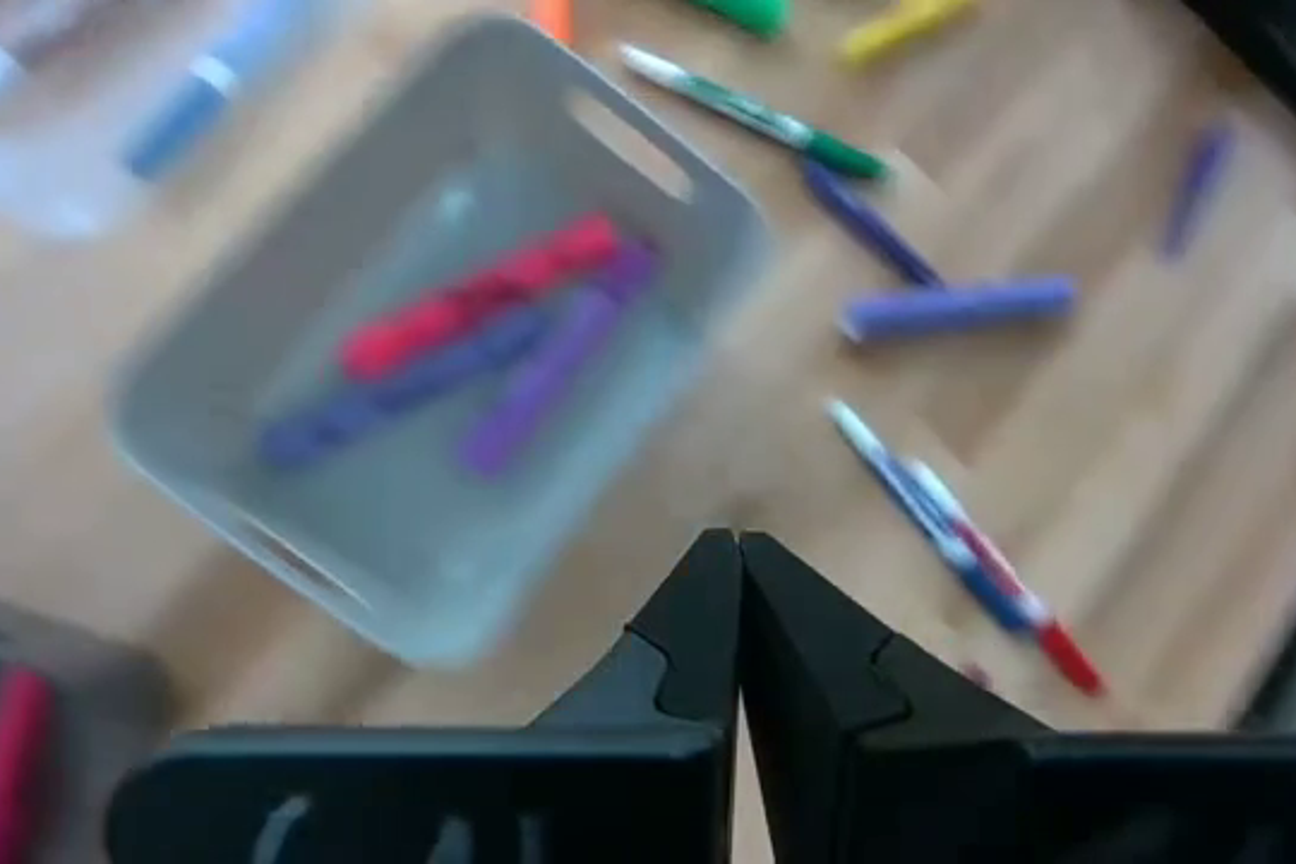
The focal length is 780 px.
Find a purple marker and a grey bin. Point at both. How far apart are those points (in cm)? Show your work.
Purple marker: pixel (538, 385), depth ≈ 31.7 cm
Grey bin: pixel (416, 543), depth ≈ 31.2 cm
Gap across the image ≈ 8.0 cm
Depth gap = 31.7 − 31.2 = 0.5 cm
Total distance = √(gap across the image² + depth gap²) = √(8.0² + 0.5²) = 8.0 cm
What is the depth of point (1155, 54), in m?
0.426
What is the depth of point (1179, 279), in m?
0.410
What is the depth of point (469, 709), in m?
0.313
